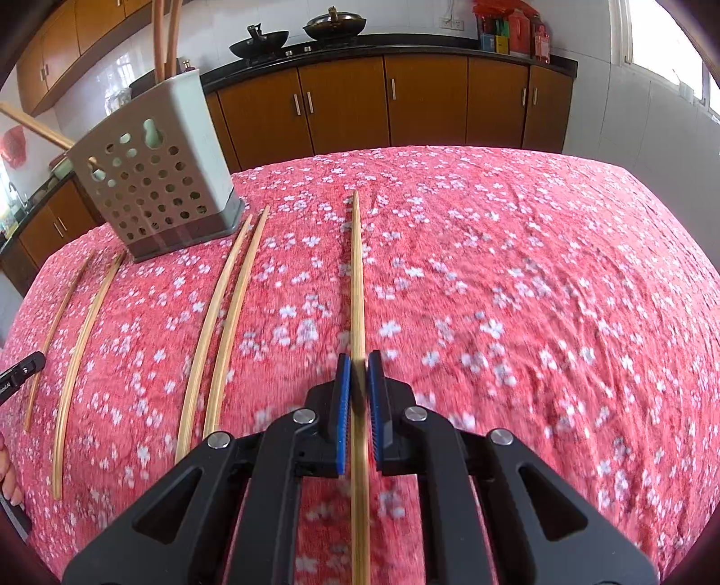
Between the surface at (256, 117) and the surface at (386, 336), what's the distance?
1327mm

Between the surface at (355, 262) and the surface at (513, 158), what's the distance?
271mm

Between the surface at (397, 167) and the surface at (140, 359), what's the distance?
290mm

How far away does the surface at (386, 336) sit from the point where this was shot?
143mm

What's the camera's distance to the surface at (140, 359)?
144mm

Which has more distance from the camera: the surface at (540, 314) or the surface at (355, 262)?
The surface at (355, 262)

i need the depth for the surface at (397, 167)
270mm

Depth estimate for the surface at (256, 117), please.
1044mm

